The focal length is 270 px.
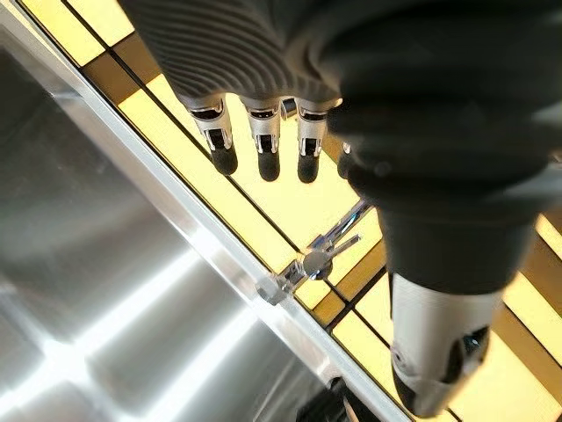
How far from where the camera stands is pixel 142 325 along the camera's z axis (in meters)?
0.431

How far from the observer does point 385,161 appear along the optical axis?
6.0 centimetres

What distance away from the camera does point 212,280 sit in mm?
457

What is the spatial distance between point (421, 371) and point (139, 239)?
46.3cm

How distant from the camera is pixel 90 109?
48.0cm

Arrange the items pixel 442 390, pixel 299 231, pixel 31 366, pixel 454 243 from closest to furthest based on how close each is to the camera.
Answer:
pixel 454 243
pixel 442 390
pixel 31 366
pixel 299 231

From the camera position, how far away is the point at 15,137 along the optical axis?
45.0 centimetres

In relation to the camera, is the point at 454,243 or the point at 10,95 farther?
the point at 10,95

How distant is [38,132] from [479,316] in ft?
2.064

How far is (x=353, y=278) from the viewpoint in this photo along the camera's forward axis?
0.668 meters

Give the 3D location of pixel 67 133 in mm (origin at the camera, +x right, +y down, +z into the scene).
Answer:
(-370, -157, 463)

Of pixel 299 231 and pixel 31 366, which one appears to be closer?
pixel 31 366

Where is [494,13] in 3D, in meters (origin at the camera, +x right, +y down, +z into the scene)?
(0.031, -0.032, 0.040)

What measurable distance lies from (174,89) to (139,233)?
411mm

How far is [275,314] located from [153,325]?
19.2cm

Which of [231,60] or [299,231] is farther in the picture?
[299,231]

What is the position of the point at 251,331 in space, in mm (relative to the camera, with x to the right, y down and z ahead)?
(-59, 171, 451)

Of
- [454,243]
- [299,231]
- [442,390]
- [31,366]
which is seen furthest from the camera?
[299,231]

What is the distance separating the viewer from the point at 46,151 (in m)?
0.454

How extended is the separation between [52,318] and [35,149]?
0.901 feet

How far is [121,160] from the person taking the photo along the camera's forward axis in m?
0.470

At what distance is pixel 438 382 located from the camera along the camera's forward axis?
83 millimetres

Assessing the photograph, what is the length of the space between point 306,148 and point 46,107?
0.528 meters
